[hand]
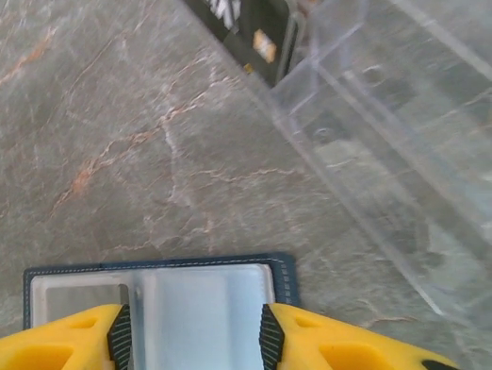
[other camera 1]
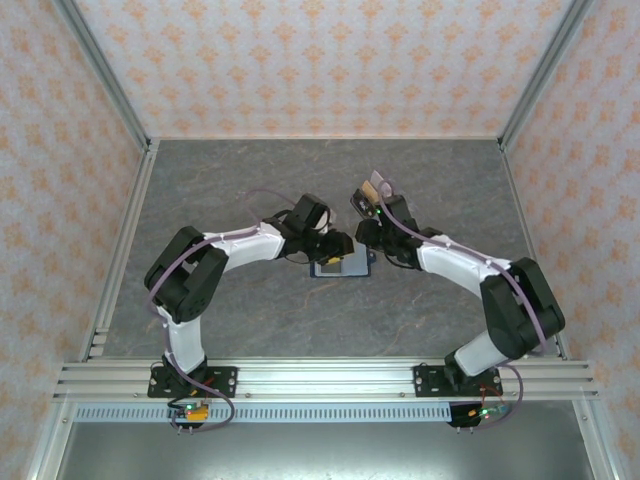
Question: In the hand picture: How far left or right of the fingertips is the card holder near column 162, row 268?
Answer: Left: 1.6 centimetres

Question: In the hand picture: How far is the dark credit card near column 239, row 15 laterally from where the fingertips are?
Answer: Right: 1.7 centimetres

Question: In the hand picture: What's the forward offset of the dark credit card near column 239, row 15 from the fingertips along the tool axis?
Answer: 8.8 centimetres

